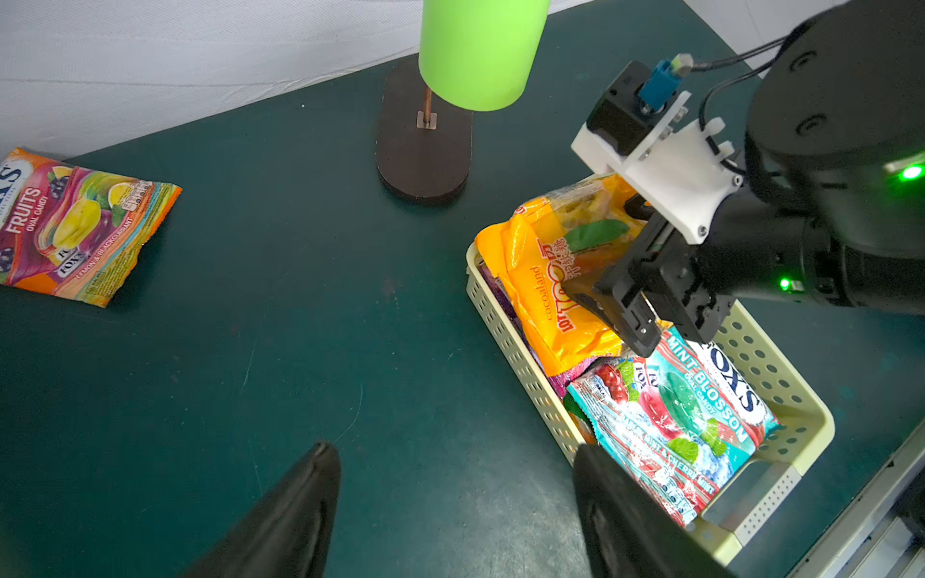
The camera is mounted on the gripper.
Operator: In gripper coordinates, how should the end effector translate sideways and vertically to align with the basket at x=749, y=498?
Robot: right: 234 mm, down: 174 mm
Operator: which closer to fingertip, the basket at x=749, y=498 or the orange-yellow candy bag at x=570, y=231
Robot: the orange-yellow candy bag
